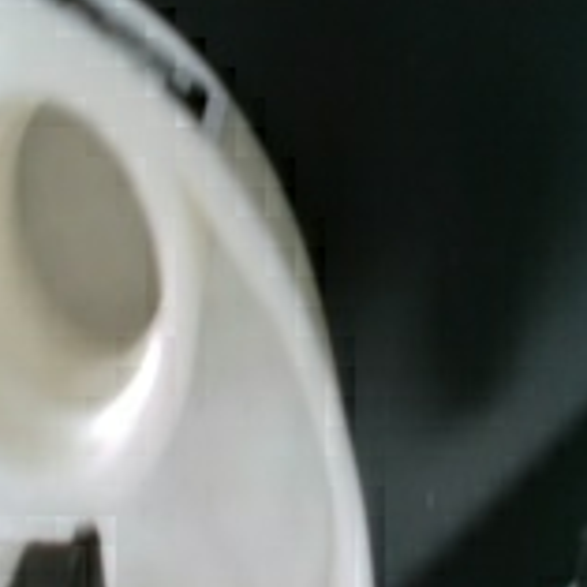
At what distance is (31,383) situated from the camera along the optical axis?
0.091 m

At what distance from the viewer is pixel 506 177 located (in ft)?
0.324

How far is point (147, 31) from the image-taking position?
0.088 metres

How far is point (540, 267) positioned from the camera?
10.2 centimetres

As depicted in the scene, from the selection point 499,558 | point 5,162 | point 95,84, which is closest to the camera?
point 95,84

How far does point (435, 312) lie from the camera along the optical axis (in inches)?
4.01

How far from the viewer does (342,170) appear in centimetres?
9.6

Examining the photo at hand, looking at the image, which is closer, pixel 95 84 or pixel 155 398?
pixel 95 84

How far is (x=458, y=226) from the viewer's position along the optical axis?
99 mm

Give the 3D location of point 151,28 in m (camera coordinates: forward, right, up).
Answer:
(0.089, -0.021, 0.022)

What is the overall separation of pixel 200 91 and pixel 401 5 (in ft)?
0.107

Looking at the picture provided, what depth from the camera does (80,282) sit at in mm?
95

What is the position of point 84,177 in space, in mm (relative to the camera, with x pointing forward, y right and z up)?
(92, -33, 10)

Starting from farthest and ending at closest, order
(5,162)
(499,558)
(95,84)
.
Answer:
(499,558) → (5,162) → (95,84)

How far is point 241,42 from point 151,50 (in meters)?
0.014

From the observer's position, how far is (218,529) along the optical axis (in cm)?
10.1

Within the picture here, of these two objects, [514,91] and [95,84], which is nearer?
[95,84]

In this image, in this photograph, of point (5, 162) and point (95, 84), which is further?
point (5, 162)

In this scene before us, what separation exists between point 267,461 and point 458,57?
0.160 ft

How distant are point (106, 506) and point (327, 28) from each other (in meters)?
0.057

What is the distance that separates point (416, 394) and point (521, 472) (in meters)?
0.022

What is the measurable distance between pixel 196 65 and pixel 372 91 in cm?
2.8

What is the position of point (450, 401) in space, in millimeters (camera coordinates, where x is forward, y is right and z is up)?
(105, 28, -11)
